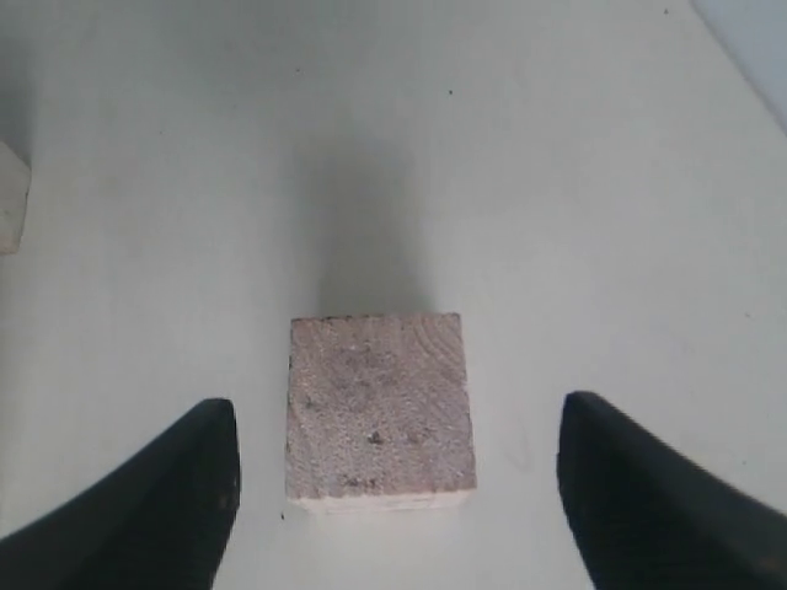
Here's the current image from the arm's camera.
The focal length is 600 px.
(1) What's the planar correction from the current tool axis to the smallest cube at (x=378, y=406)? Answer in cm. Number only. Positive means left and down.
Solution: (0.5, 2.1)
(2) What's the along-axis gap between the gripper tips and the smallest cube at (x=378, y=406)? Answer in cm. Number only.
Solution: 4.5
